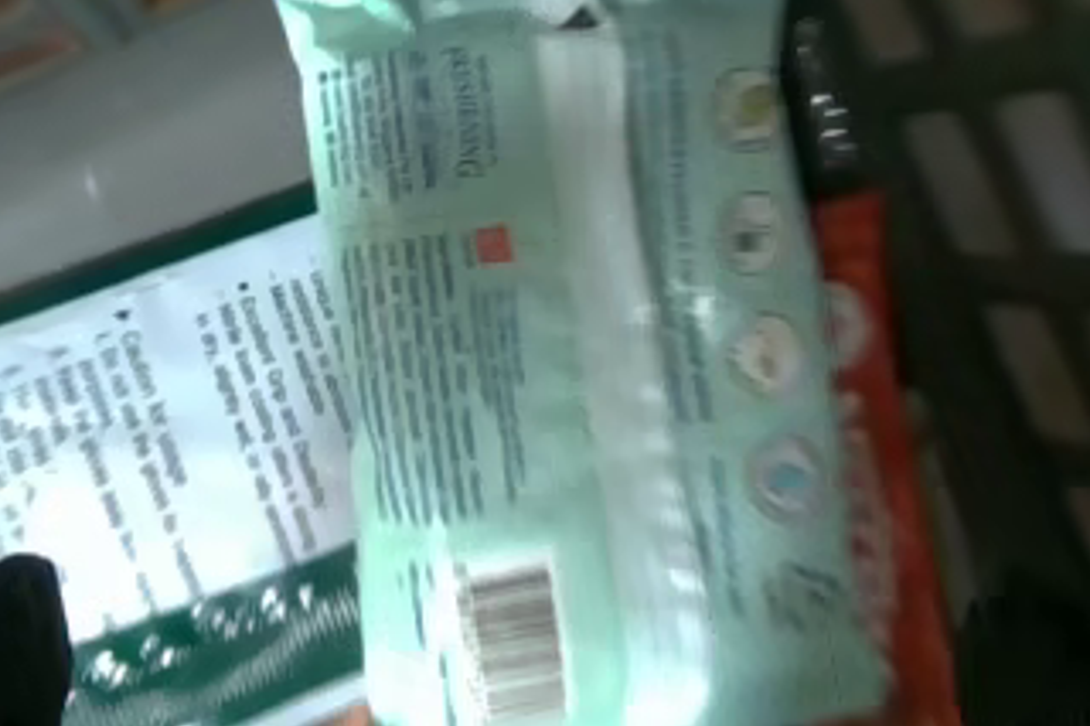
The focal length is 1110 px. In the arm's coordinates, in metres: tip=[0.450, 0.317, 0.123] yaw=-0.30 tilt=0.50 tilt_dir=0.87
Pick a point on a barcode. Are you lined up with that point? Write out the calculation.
Barcode: at (509, 601)
Going straight down, the gripper lands at: (401, 462)
Offset right in the picture: about 0.015 m
Offset up in the picture: about -0.019 m
Picture right, in the arm's axes = (cos(yaw), sin(yaw)) = (cos(-0.30), sin(-0.30)) = (0.955, -0.296)
Picture up, in the arm's axes = (-sin(yaw), cos(yaw)) = (0.296, 0.955)
Move = offset right * picture right + offset up * picture up = 0.015 * (0.955, -0.296) + (-0.019) * (0.296, 0.955) = (0.009, -0.023) m
Goal = tip + move = (0.450, 0.317) + (0.009, -0.023) = (0.459, 0.294) m
Distance to move = sqrt(0.009^2 + (-0.023)^2) = 0.025 m
Lined up (within 0.02 m)? 0.025 >= 0.02, so no
